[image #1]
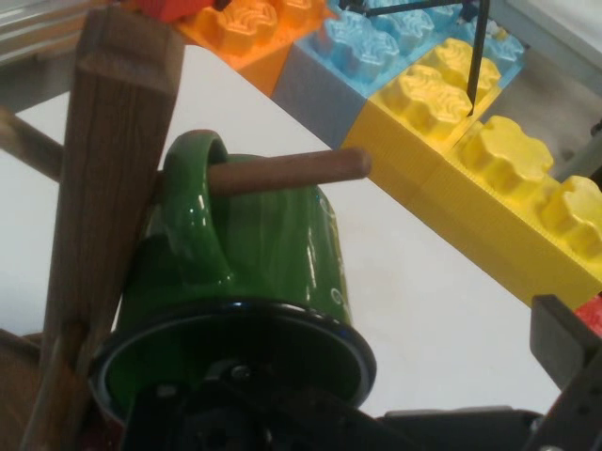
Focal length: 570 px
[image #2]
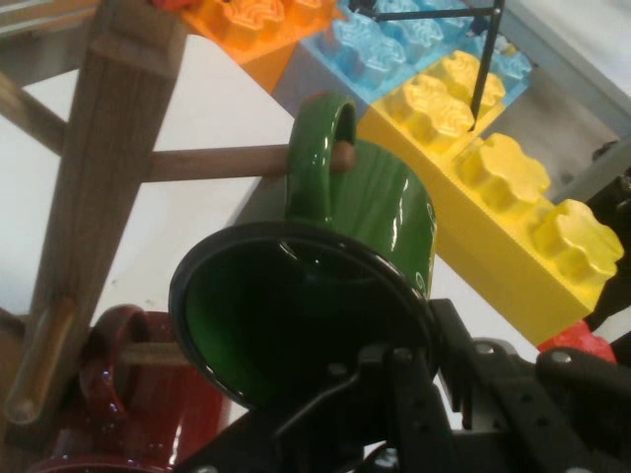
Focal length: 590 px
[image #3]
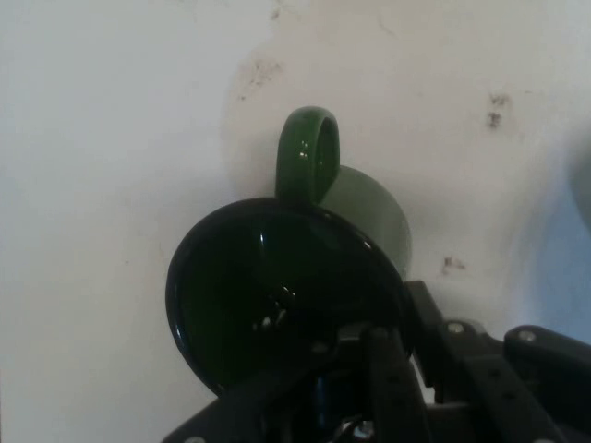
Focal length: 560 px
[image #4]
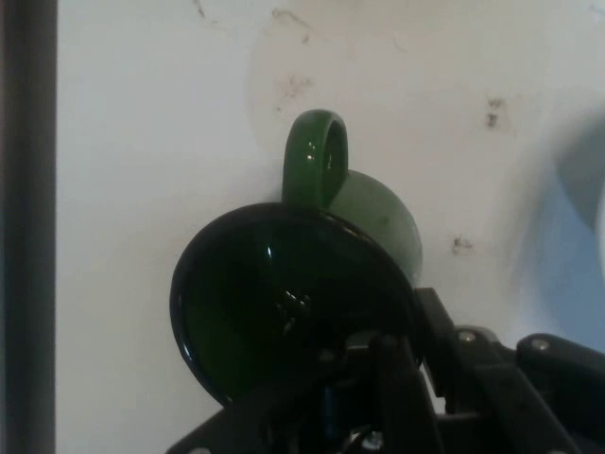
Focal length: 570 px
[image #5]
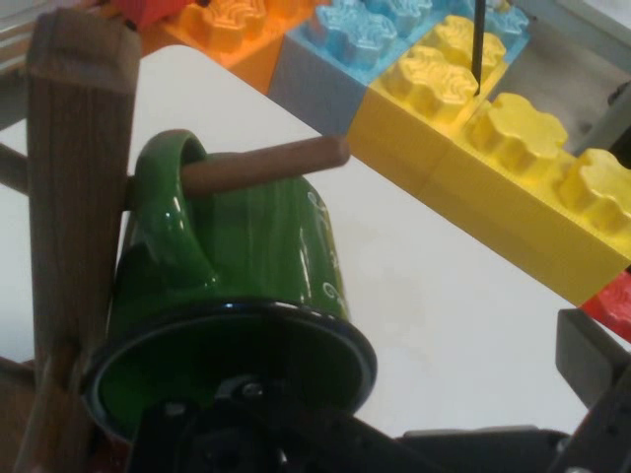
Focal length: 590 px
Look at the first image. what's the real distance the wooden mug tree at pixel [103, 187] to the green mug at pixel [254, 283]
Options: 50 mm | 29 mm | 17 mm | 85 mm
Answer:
50 mm
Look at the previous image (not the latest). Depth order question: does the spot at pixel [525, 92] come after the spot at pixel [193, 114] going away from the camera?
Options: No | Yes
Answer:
No
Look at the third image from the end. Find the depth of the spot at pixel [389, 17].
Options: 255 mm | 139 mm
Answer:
255 mm
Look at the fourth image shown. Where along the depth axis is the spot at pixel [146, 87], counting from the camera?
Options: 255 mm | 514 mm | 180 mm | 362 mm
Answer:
362 mm
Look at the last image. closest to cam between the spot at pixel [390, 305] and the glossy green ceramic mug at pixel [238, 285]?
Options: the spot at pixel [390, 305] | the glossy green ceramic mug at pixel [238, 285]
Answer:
the glossy green ceramic mug at pixel [238, 285]
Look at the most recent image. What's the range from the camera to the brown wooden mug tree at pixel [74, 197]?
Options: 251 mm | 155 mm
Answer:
155 mm
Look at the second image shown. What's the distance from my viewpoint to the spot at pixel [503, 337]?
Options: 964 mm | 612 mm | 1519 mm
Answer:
612 mm
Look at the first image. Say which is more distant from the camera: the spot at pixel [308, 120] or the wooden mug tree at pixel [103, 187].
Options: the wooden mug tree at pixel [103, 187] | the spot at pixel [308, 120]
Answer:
the spot at pixel [308, 120]
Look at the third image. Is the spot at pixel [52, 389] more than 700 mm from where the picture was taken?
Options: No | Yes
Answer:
No
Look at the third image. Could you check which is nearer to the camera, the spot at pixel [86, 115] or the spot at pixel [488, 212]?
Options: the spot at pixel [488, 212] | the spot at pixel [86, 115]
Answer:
the spot at pixel [488, 212]
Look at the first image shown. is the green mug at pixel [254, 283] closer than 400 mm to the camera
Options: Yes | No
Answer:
Yes
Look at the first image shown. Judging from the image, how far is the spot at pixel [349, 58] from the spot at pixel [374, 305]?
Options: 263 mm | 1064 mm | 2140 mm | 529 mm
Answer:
529 mm
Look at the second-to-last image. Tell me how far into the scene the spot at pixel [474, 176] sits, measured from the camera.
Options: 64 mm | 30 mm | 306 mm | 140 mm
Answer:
306 mm
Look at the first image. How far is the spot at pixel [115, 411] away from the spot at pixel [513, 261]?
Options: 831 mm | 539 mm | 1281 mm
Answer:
831 mm
